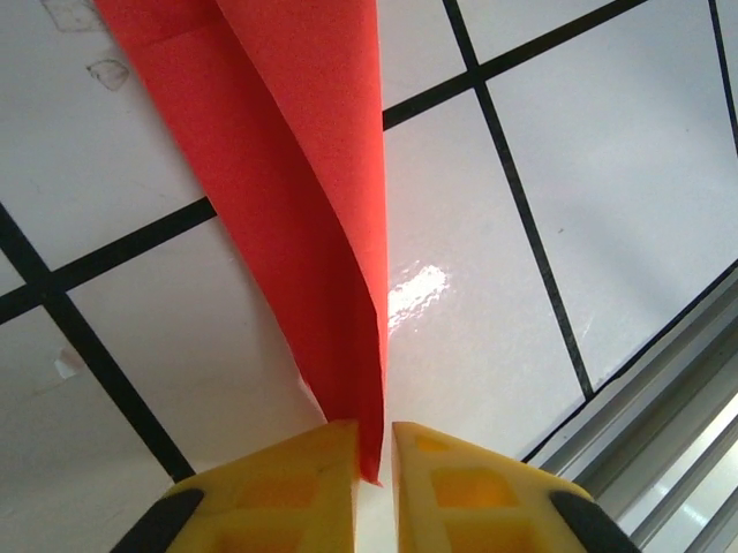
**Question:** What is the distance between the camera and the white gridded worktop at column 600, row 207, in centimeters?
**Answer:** It's 13.2 cm away.

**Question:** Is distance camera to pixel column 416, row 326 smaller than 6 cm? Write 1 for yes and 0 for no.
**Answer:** 0

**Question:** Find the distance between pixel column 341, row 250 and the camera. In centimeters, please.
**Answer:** I'd estimate 9.3 cm.

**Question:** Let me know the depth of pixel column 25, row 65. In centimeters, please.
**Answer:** Around 7.2 cm.

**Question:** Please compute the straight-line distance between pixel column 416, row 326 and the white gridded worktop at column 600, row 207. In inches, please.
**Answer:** About 2.7 in.

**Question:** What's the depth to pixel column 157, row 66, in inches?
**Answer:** 3.1 in, roughly.

